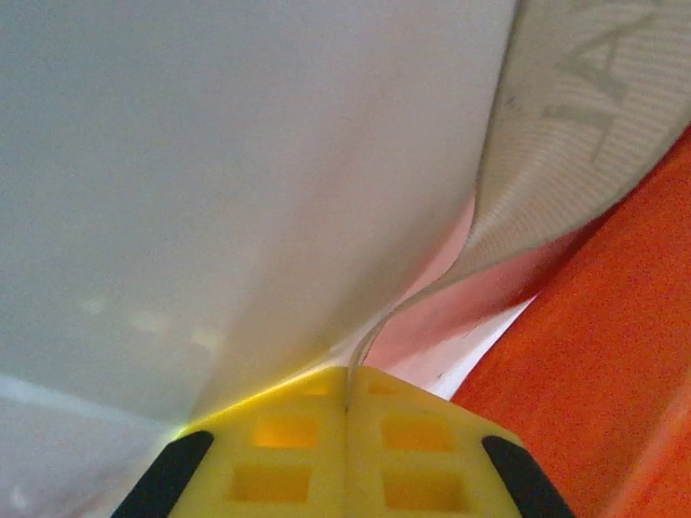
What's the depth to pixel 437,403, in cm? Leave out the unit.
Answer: 7.3
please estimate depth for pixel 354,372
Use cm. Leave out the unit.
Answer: 8.4
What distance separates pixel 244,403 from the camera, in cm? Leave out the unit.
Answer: 7.4
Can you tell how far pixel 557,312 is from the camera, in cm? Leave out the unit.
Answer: 12.6
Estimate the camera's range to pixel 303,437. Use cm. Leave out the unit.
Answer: 7.1
